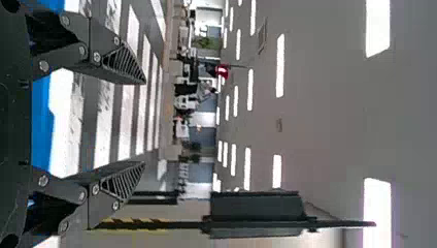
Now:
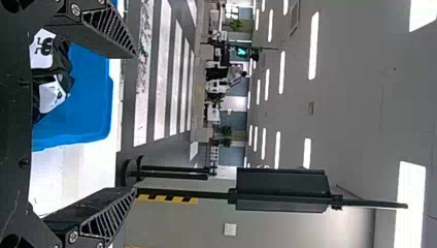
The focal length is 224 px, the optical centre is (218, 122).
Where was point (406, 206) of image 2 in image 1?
[374, 224]
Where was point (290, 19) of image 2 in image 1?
[257, 39]
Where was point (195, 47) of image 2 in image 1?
[164, 62]
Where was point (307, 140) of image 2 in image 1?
[277, 156]
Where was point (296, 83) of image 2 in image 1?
[264, 100]
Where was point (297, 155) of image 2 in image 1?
[267, 172]
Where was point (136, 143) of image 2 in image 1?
[97, 166]
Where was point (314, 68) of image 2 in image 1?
[282, 87]
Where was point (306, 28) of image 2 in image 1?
[273, 49]
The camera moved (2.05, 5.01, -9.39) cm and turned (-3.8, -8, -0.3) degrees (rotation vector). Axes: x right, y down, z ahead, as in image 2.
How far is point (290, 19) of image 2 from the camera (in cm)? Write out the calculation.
Match in image 1: (257, 39)
Lens distortion: small
With the camera's turn undone = (257, 39) rotated by (3.8, 8, 0.3) degrees = (292, 19)
Shift in x = 292 - 290 = 2 px, too small to triangulate
Depth by eye ~ 577.1 cm
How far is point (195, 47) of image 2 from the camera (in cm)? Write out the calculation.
Match in image 1: (164, 62)
Lens distortion: small
With the camera's turn undone = (164, 62) rotated by (3.8, 8, 0.3) degrees = (196, 47)
Shift in x = 196 - 195 = 1 px, too small to triangulate
Depth by eye ~ 620.0 cm
